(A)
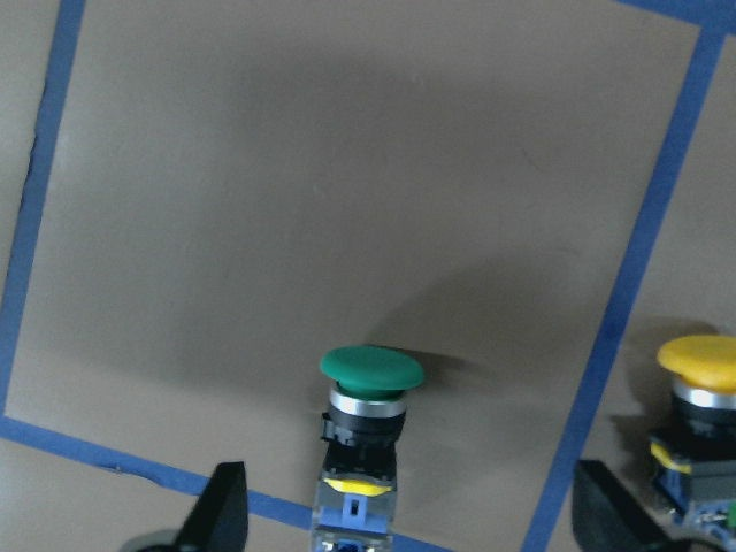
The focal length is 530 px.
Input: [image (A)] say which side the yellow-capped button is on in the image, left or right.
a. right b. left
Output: a
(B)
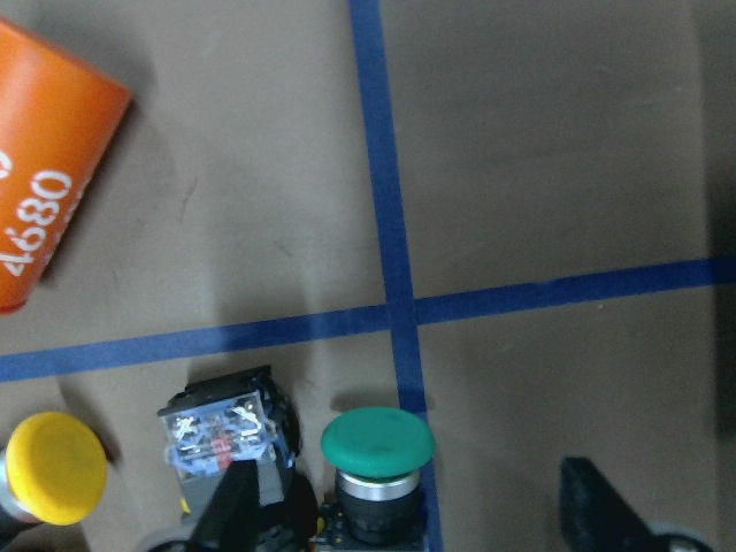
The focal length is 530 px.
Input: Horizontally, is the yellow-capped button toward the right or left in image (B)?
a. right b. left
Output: b
